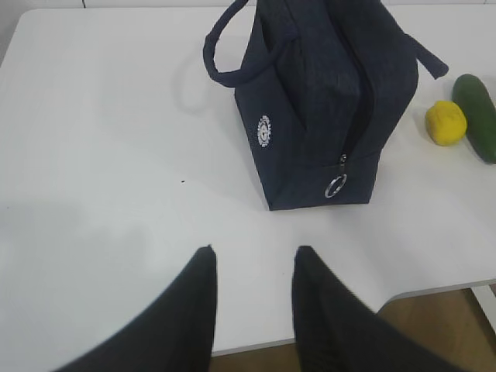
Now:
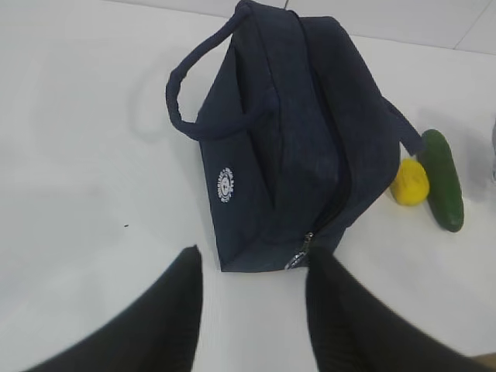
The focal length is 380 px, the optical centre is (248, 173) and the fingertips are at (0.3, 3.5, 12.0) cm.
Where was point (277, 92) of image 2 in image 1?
[296, 23]
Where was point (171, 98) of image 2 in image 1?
[208, 58]
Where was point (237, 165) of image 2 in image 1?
[271, 106]
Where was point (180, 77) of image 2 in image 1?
[215, 41]
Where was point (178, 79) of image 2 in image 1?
[213, 42]
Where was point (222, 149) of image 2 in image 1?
[256, 97]
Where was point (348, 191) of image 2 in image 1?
[372, 103]
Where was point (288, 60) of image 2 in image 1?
[305, 3]
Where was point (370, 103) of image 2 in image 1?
[385, 28]
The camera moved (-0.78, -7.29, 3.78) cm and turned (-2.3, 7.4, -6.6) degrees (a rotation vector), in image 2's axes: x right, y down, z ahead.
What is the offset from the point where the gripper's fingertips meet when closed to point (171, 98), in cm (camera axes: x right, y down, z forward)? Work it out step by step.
Match in image 1: (208, 58)
Lens distortion: small
With the camera's turn undone = (208, 58) rotated by (2.3, -7.4, 6.6) degrees = (172, 32)
Shift in y = 32 − 98 = -66 px
Pixels from centre = 32 − 173 = -141 px
Depth = (focal length × move down − pixels from centre × move ahead) / shift = (380 × (-7.29) − (-141) × 3.78) / (-66) = (-2770.2 − (-532.98)) / (-66) = -2237.22 / (-66) = 33.9 cm
Right of the camera = (x − centre x) × depth / focal length = (171 − 248) × 33.9 / 380 = -6.9 cm
Down from the camera = (y − centre y) × depth / focal length = (98 − 173) × 33.9 / 380 = -6.7 cm
Offset = (right, down, depth) − fingertips = (-6.9, -6.7, 33.9) − (0.3, 3.5, 12.0) = (-7.2, -10.2, 21.9) cm
Between the fingers? no
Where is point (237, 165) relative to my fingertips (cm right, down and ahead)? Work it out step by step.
Match in image 1: (271, 106)
Lens distortion: small
With the camera's turn undone = (271, 106) rotated by (2.3, -7.4, 6.6) degrees = (230, 91)
Shift in y = 91 − 165 = -74 px
Pixels from centre = 91 − 173 = -82 px
Depth = (focal length × move down − pixels from centre × move ahead) / shift = (380 × (-7.29) − (-82) × 3.78) / (-74) = (-2770.2 − (-309.96)) / (-74) = -2460.24 / (-74) = 33.2 cm
Right of the camera = (x − centre x) × depth / focal length = (237 − 248) × 33.2 / 380 = -1.0 cm
Down from the camera = (y − centre y) × depth / focal length = (165 − 173) × 33.2 / 380 = -0.7 cm
Offset = (right, down, depth) − fingertips = (-1.0, -0.7, 33.2) − (0.3, 3.5, 12.0) = (-1.3, -4.2, 21.2) cm
Between the fingers? no
